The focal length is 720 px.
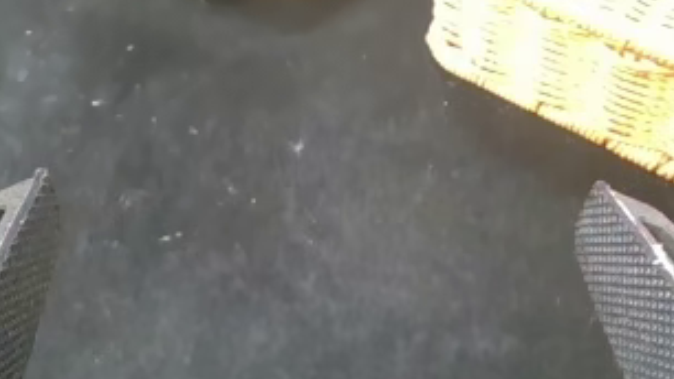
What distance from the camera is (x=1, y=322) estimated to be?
0.337 feet

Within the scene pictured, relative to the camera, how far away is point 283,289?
0.299 m

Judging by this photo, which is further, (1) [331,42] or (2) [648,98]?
(1) [331,42]

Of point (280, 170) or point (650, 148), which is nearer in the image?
point (650, 148)

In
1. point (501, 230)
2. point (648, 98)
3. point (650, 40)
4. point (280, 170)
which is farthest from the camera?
point (280, 170)

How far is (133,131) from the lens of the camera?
1.167 feet

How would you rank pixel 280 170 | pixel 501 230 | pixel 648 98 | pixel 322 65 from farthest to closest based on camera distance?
1. pixel 322 65
2. pixel 280 170
3. pixel 501 230
4. pixel 648 98

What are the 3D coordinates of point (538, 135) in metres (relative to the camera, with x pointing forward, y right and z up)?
(0.322, 0.086, 0.023)

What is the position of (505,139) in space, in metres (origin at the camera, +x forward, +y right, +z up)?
(0.322, 0.072, 0.021)

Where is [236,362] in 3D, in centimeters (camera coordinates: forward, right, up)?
(28.4, -4.1, -7.0)

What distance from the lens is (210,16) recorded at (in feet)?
1.275

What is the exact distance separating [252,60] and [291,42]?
0.022 meters

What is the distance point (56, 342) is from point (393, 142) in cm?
17.5

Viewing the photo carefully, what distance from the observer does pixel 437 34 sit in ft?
1.133

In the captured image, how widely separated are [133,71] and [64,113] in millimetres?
42

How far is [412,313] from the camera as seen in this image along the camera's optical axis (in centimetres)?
28.5

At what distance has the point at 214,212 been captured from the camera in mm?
323

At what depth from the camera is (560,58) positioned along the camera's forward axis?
0.294m

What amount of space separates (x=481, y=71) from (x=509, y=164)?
4.6 centimetres

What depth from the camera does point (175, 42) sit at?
1.257 ft

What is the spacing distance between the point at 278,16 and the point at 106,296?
17.1 centimetres

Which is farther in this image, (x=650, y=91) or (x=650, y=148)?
(x=650, y=148)

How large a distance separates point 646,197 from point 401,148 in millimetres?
101
